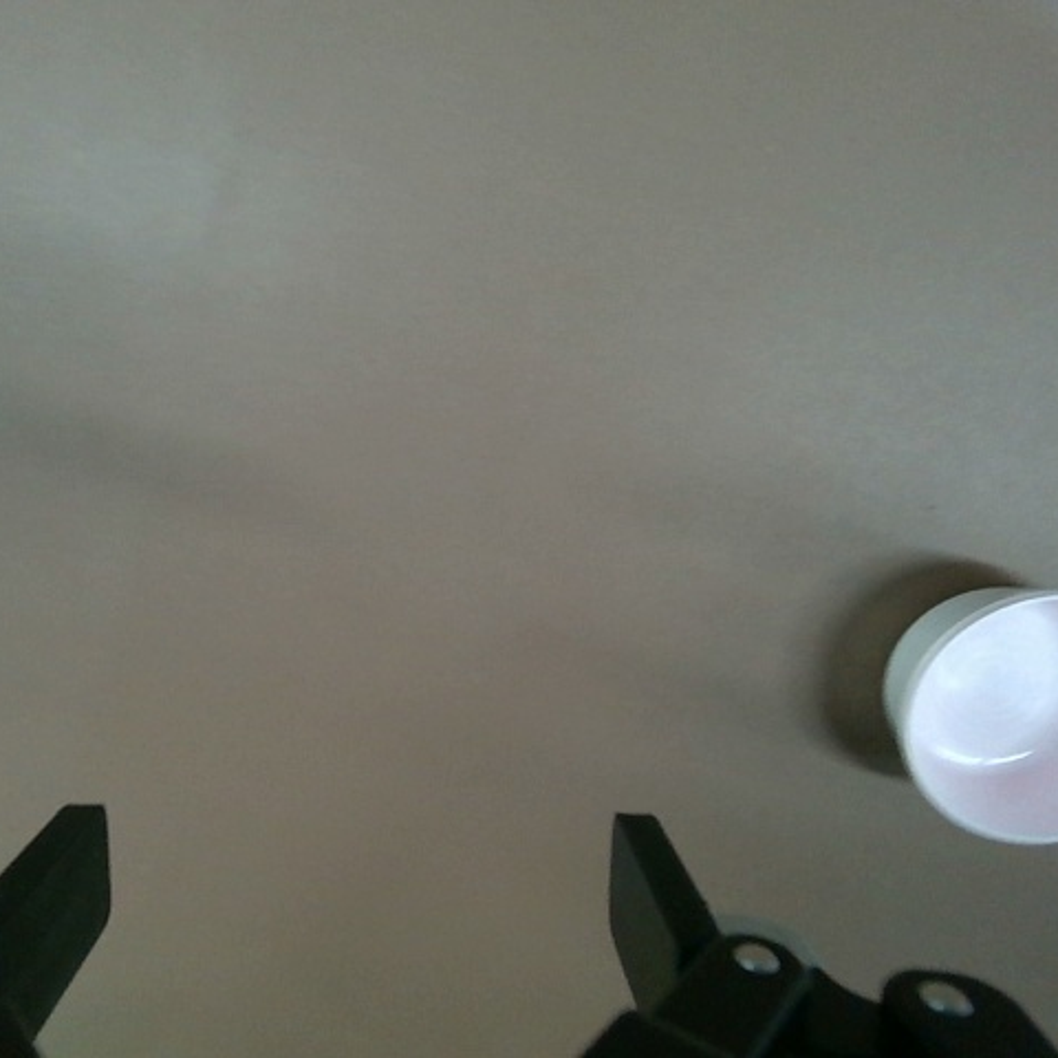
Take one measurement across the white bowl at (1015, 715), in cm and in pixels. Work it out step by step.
Physical size ≈ 11.7 cm
Edges: (997, 589), (997, 840)
Apparent size = 840 − 589 = 251 px
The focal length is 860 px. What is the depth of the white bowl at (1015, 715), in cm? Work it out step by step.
Depth = focal length × physical size / apparent size = 860 × 11.7 / 251 = 40.1 cm
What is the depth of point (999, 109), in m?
0.369
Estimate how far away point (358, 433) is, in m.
0.428
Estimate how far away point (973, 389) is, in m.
0.394
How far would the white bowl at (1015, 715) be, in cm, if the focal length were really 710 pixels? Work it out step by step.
Depth = focal length × physical size / apparent size = 710 × 11.7 / 251 = 33.1 cm
